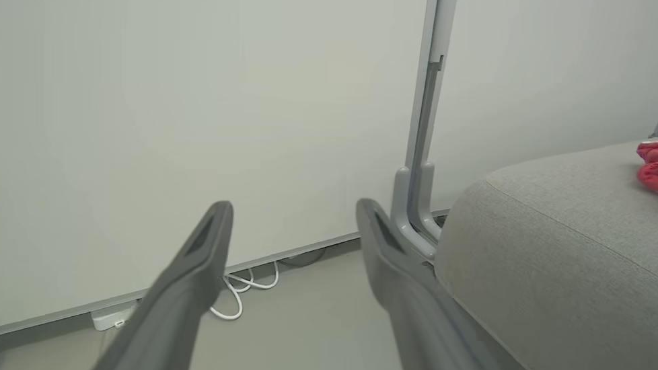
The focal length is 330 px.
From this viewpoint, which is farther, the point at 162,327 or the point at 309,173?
the point at 309,173

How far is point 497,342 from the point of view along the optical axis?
0.541 metres

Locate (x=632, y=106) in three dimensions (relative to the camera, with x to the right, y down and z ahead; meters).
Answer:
(1.058, -0.274, 1.184)

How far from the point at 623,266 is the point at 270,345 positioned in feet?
1.886

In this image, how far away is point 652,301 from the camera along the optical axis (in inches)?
14.02

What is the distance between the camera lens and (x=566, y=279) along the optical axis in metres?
0.431

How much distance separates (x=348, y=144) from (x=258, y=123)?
21.8 cm

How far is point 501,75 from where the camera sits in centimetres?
86.0

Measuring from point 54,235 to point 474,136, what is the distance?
3.231 ft

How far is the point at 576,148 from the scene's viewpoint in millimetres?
1144

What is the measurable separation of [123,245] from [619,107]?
5.028 feet

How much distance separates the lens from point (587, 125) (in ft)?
3.670

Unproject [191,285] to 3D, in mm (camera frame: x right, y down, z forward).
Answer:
(-31, 23, 73)

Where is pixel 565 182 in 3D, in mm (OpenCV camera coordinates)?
(359, -4, 519)

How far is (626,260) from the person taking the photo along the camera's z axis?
38.9cm

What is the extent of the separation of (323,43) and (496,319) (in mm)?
562

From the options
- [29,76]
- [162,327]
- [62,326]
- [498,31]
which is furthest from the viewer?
[498,31]

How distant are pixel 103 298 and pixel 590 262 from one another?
32.43 inches

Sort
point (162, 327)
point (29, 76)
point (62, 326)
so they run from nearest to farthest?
point (162, 327) < point (29, 76) < point (62, 326)

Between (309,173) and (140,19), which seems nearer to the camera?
(140,19)

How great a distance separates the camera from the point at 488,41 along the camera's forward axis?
2.609 feet

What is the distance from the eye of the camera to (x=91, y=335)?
65.1 centimetres

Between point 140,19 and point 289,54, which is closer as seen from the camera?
point 140,19
